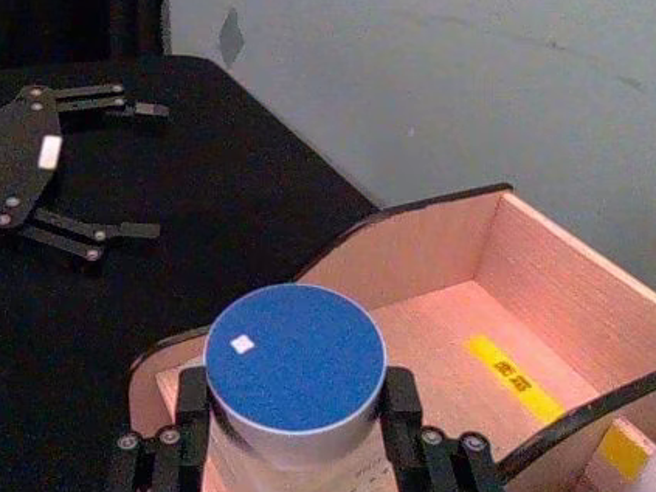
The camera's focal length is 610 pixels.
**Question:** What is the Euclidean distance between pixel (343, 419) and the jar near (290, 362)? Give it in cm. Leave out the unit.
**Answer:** 1.9

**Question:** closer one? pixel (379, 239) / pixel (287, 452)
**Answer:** pixel (287, 452)

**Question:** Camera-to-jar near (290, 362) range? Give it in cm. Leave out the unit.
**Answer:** 15.5

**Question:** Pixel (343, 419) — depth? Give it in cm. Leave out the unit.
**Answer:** 14.8

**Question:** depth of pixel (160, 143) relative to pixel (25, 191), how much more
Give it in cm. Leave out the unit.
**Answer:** 31.1

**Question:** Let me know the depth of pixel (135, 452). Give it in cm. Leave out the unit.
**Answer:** 13.2

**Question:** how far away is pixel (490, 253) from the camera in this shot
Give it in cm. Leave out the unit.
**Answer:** 31.5

